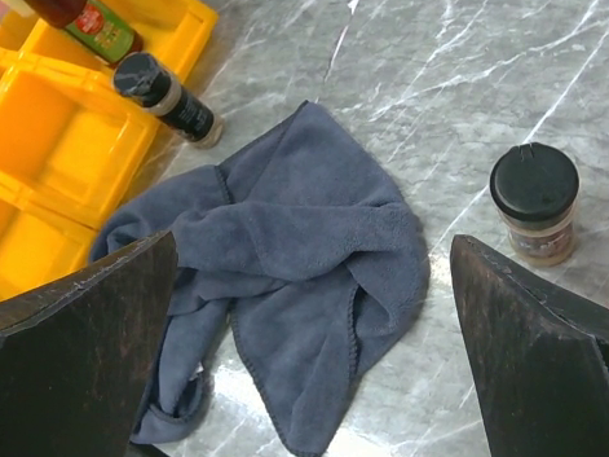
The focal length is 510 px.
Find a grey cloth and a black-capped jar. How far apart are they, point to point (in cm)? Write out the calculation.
Grey cloth: pixel (296, 233), depth ≈ 37.9 cm
Black-capped jar: pixel (534, 179), depth ≈ 24.7 cm
Difference in the image plane ≈ 13.0 cm
Depth difference = 37.9 - 24.7 = 13.2 cm
Total distance = sqrt(difference in the image plane^2 + depth difference^2) = sqrt(13.0^2 + 13.2^2) = 18.5 cm
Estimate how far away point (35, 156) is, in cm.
57.0
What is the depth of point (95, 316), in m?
0.10
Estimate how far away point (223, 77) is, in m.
0.51
